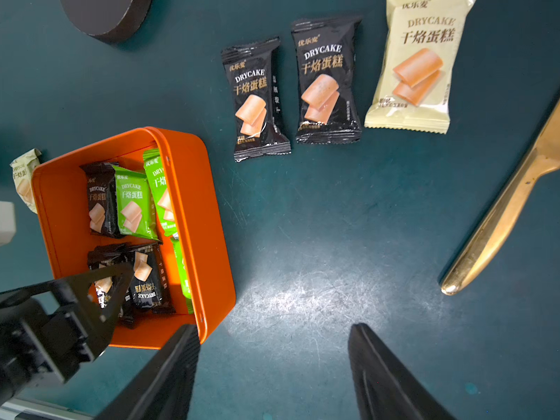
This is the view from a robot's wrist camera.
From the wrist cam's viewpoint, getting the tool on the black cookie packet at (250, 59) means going up.
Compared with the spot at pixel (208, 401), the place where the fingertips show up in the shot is higher.
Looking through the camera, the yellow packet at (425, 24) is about 16 cm away.
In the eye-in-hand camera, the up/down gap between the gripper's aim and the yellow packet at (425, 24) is 12 cm up.
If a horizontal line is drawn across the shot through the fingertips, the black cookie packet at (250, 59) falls above it.
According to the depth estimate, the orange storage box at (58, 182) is 27 cm from the camera.
